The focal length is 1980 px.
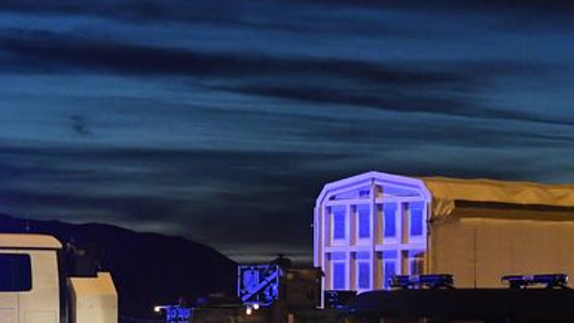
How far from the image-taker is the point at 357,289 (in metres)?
33.5

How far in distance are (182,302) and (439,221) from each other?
4.47m

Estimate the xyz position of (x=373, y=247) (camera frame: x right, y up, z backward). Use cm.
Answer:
(146, -145, -3322)

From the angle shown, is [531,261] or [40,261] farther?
[531,261]

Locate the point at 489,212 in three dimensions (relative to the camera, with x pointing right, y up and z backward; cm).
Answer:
(342, -85, -3324)

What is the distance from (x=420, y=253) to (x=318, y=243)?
2412 mm

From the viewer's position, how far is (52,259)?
2829 centimetres

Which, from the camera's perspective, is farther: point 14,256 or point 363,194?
point 363,194

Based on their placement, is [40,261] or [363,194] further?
[363,194]

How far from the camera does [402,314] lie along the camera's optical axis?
28.9 metres

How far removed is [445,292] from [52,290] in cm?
578

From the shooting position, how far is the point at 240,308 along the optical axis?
3099 centimetres

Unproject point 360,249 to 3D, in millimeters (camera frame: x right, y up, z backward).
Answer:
(1248, -1487, -33481)

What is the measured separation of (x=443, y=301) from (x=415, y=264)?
323 cm

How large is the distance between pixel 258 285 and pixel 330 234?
90.6 inches

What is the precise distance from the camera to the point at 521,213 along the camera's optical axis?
33.9m

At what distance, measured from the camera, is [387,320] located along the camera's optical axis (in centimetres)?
2883

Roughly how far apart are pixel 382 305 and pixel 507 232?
5073 millimetres

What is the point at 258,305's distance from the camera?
31361mm

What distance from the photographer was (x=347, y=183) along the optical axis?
33748 millimetres

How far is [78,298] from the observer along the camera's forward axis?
2862 centimetres
